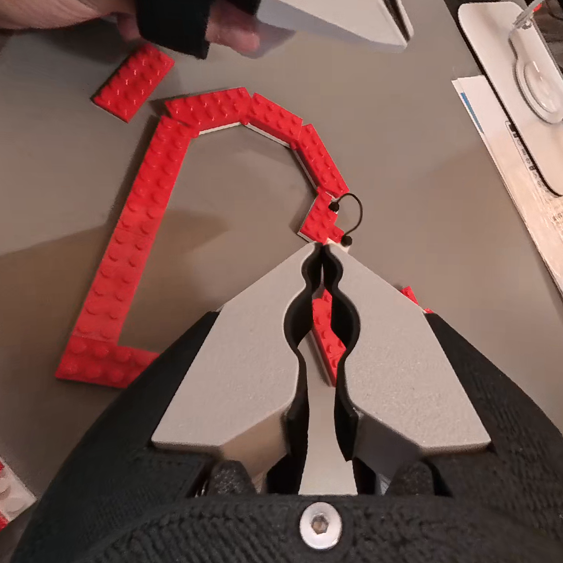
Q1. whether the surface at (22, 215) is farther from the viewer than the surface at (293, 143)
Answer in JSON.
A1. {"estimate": false}

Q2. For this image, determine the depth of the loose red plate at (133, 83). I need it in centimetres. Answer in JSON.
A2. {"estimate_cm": 19}

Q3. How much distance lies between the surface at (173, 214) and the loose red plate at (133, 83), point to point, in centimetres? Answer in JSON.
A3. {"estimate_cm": 7}

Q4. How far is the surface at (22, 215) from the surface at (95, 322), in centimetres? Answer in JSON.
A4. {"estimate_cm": 5}

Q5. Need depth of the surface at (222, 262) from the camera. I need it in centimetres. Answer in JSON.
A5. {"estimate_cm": 19}

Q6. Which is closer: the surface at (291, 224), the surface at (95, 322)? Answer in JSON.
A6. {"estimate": "surface at (95, 322)"}

